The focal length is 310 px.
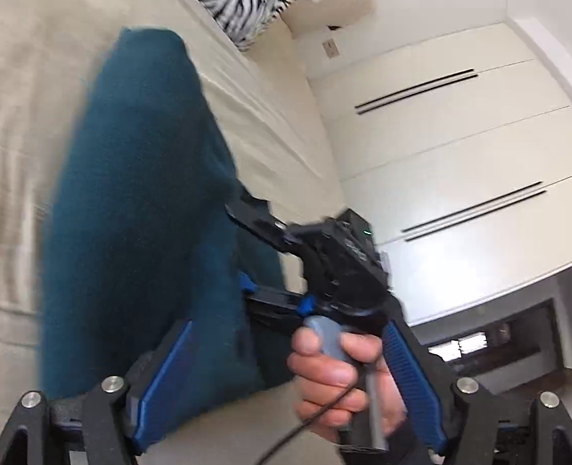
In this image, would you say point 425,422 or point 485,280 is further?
point 485,280

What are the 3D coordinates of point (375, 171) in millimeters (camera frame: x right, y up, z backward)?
(572, 392, -1911)

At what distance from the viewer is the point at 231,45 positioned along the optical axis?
610 mm

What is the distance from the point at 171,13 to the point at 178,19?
19 millimetres

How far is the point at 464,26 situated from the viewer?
177.6 centimetres

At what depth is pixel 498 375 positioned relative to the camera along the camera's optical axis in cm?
248.5

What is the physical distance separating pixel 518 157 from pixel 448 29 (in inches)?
47.34

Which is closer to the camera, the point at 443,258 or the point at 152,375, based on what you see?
the point at 152,375

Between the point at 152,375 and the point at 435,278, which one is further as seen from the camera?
the point at 435,278

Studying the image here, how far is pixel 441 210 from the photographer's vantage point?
167.3 cm

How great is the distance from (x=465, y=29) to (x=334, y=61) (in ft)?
3.819

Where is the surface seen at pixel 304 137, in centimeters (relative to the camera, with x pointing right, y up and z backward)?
(5.7, 29.1, -92.6)

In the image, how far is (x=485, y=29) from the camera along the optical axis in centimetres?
171.8

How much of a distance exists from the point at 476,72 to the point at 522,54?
495 millimetres

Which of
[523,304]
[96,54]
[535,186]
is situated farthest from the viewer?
[523,304]

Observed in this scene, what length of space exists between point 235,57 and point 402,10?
188.7 cm

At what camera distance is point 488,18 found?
5.411 feet

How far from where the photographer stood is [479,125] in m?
1.653

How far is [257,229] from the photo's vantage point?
245mm

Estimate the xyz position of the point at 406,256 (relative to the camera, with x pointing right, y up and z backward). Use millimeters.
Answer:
(699, -137, -1711)

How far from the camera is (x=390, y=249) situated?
1.764 metres

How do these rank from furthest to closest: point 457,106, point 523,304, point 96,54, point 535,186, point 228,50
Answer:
point 523,304, point 457,106, point 535,186, point 228,50, point 96,54

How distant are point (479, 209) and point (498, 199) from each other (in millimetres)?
140
